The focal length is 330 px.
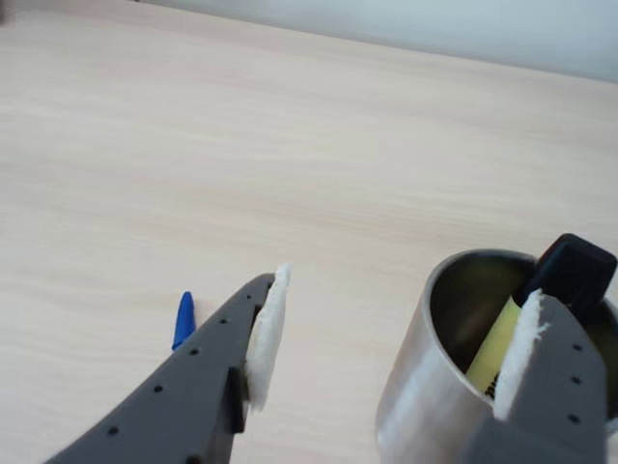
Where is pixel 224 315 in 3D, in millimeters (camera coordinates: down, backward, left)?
(17, -94, 16)

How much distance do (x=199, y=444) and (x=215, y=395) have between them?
0.011 m

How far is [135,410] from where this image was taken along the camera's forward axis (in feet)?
0.218

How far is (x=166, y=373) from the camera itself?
7.5cm

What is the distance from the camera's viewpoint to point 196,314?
0.257 meters

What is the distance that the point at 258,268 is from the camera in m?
0.281

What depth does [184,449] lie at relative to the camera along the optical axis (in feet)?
0.197

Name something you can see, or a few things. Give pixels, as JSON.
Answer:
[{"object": "silver cup", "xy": [425, 377]}, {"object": "yellow pen", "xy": [493, 339]}]

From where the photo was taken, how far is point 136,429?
0.206 feet

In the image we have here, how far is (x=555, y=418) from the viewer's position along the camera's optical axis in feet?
0.210

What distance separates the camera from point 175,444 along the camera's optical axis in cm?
6.1

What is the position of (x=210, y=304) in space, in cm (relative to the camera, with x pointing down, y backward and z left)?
(4.0, -26.1, 5.6)
